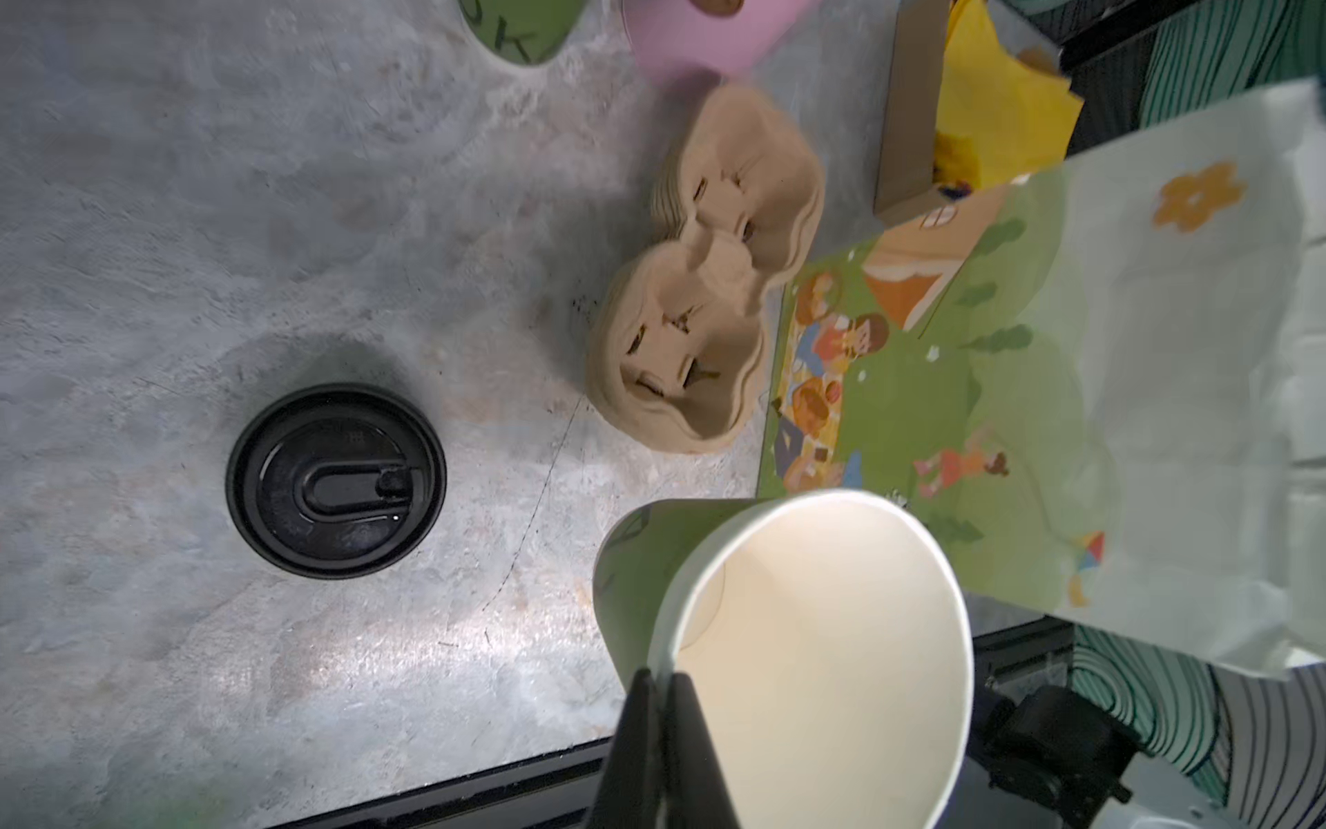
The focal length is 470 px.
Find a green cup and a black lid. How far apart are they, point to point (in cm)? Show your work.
Green cup: at (522, 30), depth ≈ 26.1 cm
Black lid: at (338, 464), depth ≈ 21.8 cm
Offset across the image ≈ 23.7 cm
Depth offset = 26.1 - 21.8 = 4.3 cm
Distance = √(offset across the image² + depth offset²) = √(23.7² + 4.3²) = 24.1 cm
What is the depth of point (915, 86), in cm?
43.4
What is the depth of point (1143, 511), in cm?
18.6
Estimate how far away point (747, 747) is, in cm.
13.7
